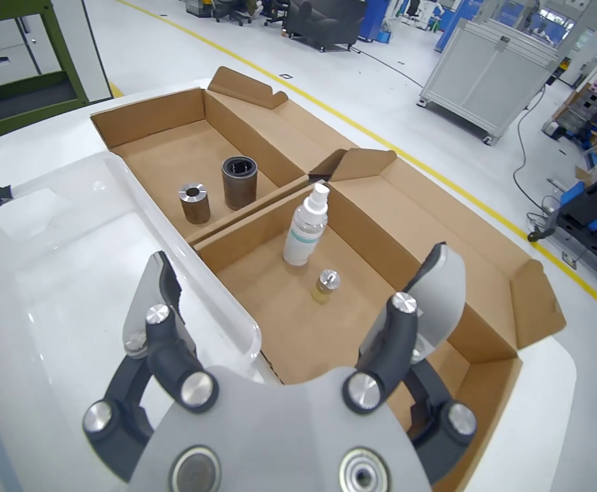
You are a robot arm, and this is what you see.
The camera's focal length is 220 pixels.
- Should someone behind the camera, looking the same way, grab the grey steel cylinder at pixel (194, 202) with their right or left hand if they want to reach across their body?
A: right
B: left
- A
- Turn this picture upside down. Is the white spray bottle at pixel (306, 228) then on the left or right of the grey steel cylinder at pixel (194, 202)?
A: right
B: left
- B
